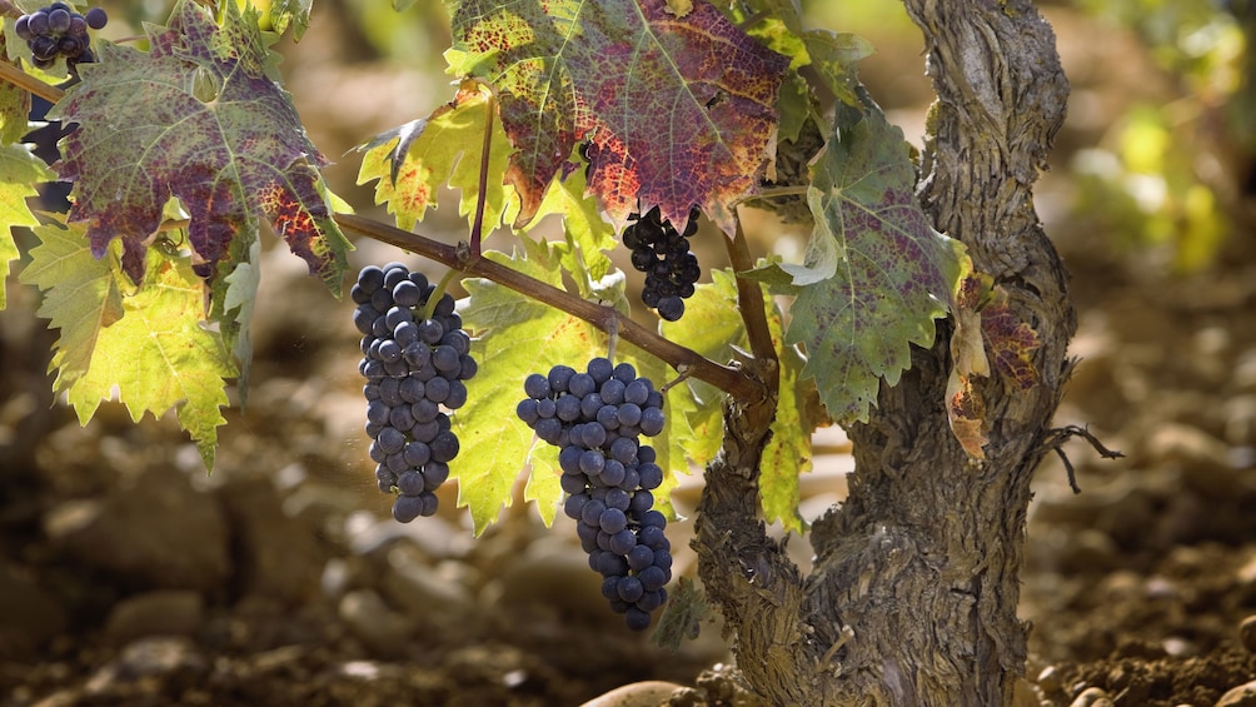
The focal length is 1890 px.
Please tell me the depth of the grape stem located at [566, 304] as seen from the camera.
A: 112.5 cm
B: 52.2 cm
C: 242.5 cm
Answer:
A
distance camera the green grape leaf located at [868, 268]
A: 114.6 cm
B: 165.2 cm
C: 238.3 cm
D: 79.5 cm
Answer:
A
The dark purple grape cluster located at [609, 476] is how far from the camera?
A: 107.0 cm
B: 53.3 cm
C: 26.5 cm
Answer:
A
how far away is the grape stem located at [566, 304] from the dark purple grape cluster located at [609, 476]
A: 64.2 cm
B: 36.3 cm
C: 11.6 cm
D: 20.6 cm
Answer:
C
What distance is the spot at pixel [53, 264] from the camera at?
A: 116.2 cm
B: 82.8 cm
Answer:
A
For this image, determine the depth of the spot at pixel [992, 521].
A: 125.8 cm
B: 70.7 cm
C: 223.7 cm
Answer:
A
